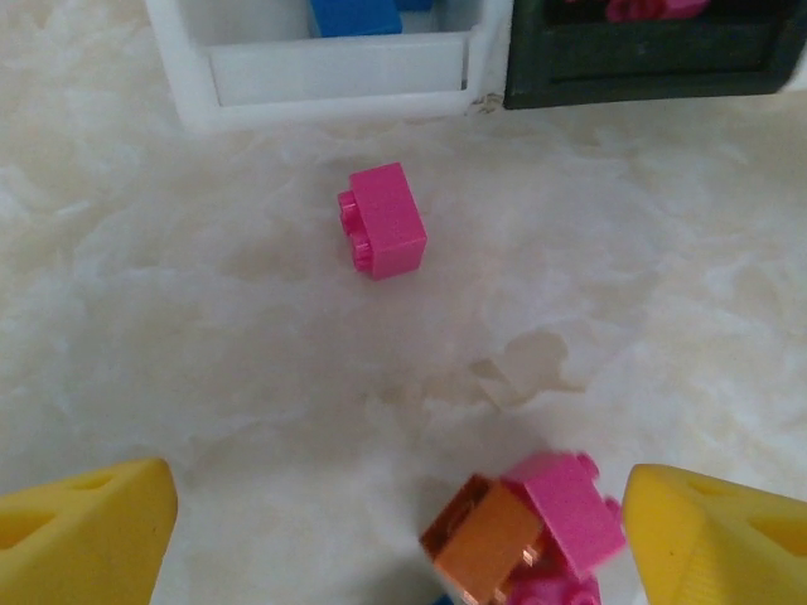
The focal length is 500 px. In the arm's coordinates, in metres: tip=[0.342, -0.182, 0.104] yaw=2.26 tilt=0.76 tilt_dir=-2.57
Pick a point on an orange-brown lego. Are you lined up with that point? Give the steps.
Orange-brown lego: at (483, 536)
Going straight down, the gripper lands at: (371, 475)
Error right in the image ≈ 0.031 m
Error up in the image ≈ -0.017 m
Image right, in the arm's axes = (cos(yaw), sin(yaw)) = (cos(2.26), sin(2.26)) = (-0.636, 0.772)
Image up, in the arm's axes = (-sin(yaw), cos(yaw)) = (-0.772, -0.636)
Move = error right · image right + error up · image up = 0.031 · (-0.636, 0.772) + (-0.017) · (-0.772, -0.636) = (-0.007, 0.035) m
New position = tip + move = (0.342, -0.182) + (-0.007, 0.035) = (0.335, -0.147) m
Distance to move = √((-0.007)² + 0.035²) = 0.036 m
Lined up (within 0.02 m)? 0.036 ≥ 0.02, so no
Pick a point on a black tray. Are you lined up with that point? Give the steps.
Black tray: at (573, 57)
Going straight down, the gripper lands at: (371, 475)
Error right in the image ≈ 0.070 m
Error up in the image ≈ 0.147 m
Image right, in the arm's axes = (cos(yaw), sin(yaw)) = (cos(2.26), sin(2.26)) = (-0.636, 0.772)
Image up, in the arm's axes = (-sin(yaw), cos(yaw)) = (-0.772, -0.636)
Move = error right · image right + error up · image up = 0.070 · (-0.636, 0.772) + 0.147 · (-0.772, -0.636) = (-0.158, -0.039) m
New position = tip + move = (0.342, -0.182) + (-0.158, -0.039) = (0.184, -0.221) m
Distance to move = √((-0.158)² + (-0.039)²) = 0.163 m
Lined up (within 0.02 m)? 0.163 ≥ 0.02, so no
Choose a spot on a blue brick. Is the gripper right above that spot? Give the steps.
Blue brick: at (359, 19)
Going straight down, the gripper lands at: (371, 475)
Error right in the image ≈ -0.010 m
Error up in the image ≈ 0.166 m
Image right, in the arm's axes = (cos(yaw), sin(yaw)) = (cos(2.26), sin(2.26)) = (-0.636, 0.772)
Image up, in the arm's axes = (-sin(yaw), cos(yaw)) = (-0.772, -0.636)
Move = error right · image right + error up · image up = -0.010 · (-0.636, 0.772) + 0.166 · (-0.772, -0.636) = (-0.122, -0.113) m
New position = tip + move = (0.342, -0.182) + (-0.122, -0.113) = (0.220, -0.295) m
Distance to move = √((-0.122)² + (-0.113)²) = 0.166 m
Lined up (within 0.02 m)? 0.166 ≥ 0.02, so no
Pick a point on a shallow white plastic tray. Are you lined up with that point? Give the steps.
Shallow white plastic tray: at (245, 63)
Going straight down, the gripper lands at: (371, 475)
Error right in the image ≈ -0.049 m
Error up in the image ≈ 0.137 m
Image right, in the arm's axes = (cos(yaw), sin(yaw)) = (cos(2.26), sin(2.26)) = (-0.636, 0.772)
Image up, in the arm's axes = (-sin(yaw), cos(yaw)) = (-0.772, -0.636)
Move = error right · image right + error up · image up = -0.049 · (-0.636, 0.772) + 0.137 · (-0.772, -0.636) = (-0.075, -0.125) m
New position = tip + move = (0.342, -0.182) + (-0.075, -0.125) = (0.267, -0.307) m
Distance to move = √((-0.075)² + (-0.125)²) = 0.146 m
Lined up (within 0.02 m)? 0.146 ≥ 0.02, so no
